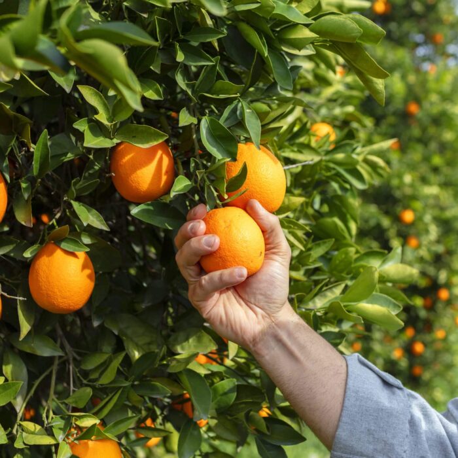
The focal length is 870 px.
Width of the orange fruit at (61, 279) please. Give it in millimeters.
85 mm or so.
